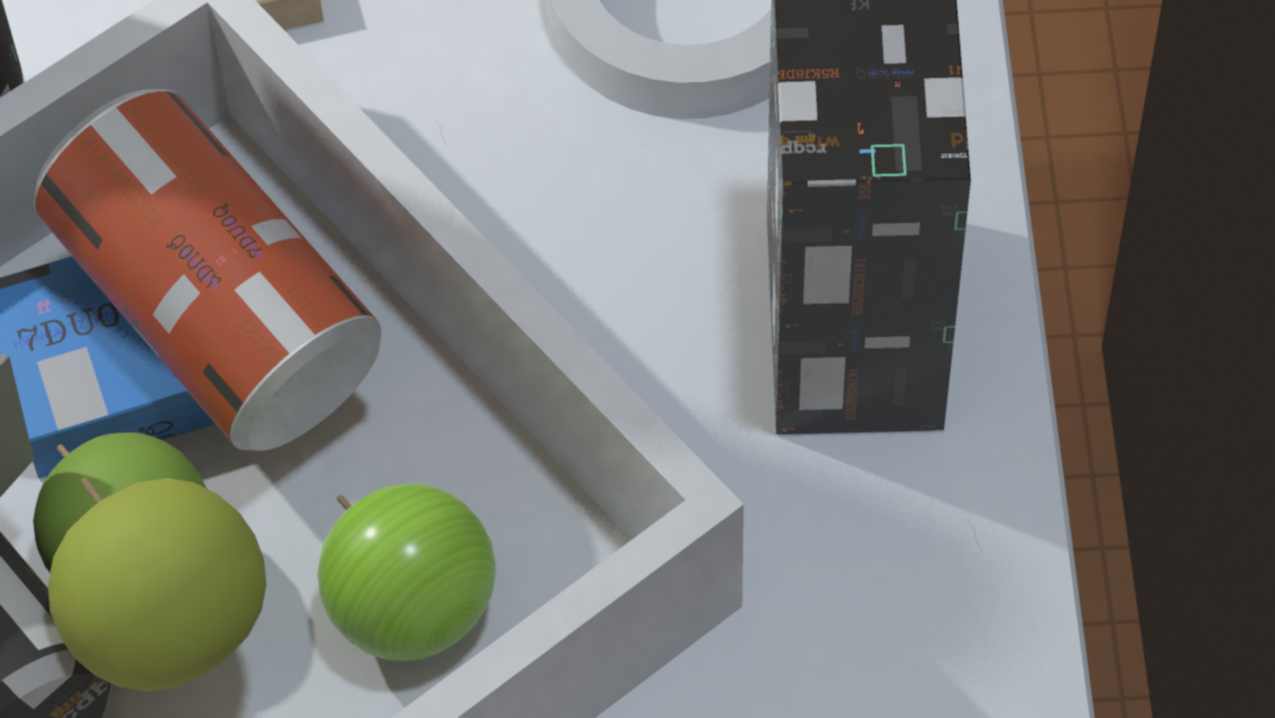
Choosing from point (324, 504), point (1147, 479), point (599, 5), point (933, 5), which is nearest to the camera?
point (933, 5)

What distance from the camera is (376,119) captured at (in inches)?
54.27

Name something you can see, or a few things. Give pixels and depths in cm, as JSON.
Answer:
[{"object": "box", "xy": [865, 212], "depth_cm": 117.8}]

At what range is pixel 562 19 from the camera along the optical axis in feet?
4.500

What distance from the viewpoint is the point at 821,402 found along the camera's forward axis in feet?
4.208

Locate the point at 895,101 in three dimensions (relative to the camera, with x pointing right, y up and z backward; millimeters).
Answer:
(85, 84, -1178)

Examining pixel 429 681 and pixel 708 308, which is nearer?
pixel 429 681

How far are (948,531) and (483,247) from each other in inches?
7.66

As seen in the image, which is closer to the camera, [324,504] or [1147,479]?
[324,504]

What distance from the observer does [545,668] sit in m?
1.186

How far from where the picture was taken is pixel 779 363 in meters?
1.259

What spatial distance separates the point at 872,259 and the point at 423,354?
199 millimetres

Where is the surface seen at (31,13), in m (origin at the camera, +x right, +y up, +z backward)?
(-0.238, 0.135, -1.408)

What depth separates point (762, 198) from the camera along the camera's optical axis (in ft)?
4.450

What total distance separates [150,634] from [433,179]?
275 millimetres

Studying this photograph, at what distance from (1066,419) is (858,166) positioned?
944 mm

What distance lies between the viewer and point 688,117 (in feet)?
4.511

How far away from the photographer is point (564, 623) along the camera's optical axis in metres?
1.181
